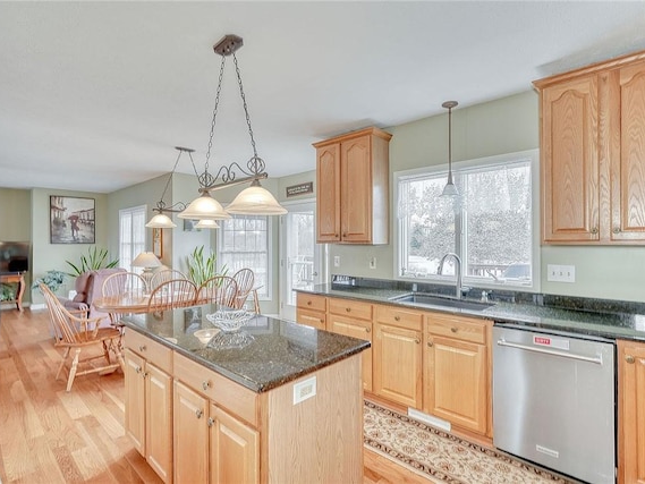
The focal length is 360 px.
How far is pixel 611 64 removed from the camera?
2.07 m

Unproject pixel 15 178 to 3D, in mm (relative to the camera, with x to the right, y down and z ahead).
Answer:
(-5235, -1085, 6281)

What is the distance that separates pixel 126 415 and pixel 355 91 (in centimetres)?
271

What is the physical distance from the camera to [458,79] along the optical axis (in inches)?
98.2

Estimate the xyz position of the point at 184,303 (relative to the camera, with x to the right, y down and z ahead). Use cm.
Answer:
(-144, 64, 380)

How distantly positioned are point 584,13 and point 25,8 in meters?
2.76

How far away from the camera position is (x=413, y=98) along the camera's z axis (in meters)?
2.81

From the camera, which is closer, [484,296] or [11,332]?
[484,296]

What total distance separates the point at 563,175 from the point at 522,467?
6.05 feet

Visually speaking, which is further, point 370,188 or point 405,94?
point 370,188

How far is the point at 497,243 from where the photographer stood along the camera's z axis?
2.88 metres

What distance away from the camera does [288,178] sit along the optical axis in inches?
230

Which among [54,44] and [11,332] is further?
[11,332]

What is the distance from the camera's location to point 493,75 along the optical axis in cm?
242

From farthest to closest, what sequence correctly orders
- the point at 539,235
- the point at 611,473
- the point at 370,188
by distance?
1. the point at 370,188
2. the point at 539,235
3. the point at 611,473

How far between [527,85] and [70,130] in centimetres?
416

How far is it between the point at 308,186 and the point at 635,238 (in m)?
4.05

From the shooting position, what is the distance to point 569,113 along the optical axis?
223 centimetres

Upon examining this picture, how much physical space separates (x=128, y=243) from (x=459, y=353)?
6953 mm

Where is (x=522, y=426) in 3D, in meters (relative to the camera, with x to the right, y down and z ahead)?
(1.22, 1.13, 2.14)

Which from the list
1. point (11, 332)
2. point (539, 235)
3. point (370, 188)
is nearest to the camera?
point (539, 235)

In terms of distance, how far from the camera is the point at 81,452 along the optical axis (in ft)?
7.78

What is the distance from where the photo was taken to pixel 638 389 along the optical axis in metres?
1.76
